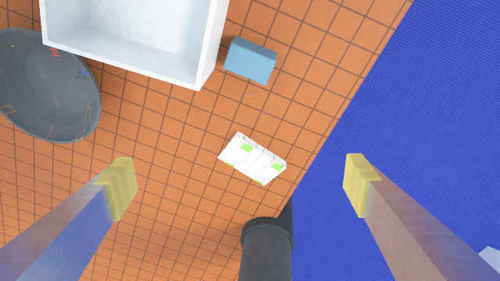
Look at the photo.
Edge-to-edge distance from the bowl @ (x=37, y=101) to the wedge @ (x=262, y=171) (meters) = 0.165 m
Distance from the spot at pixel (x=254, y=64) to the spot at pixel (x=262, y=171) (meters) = 0.172 m
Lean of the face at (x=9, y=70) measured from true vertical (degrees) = 40°
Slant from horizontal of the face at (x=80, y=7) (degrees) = 90°
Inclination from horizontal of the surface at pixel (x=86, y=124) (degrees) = 55°
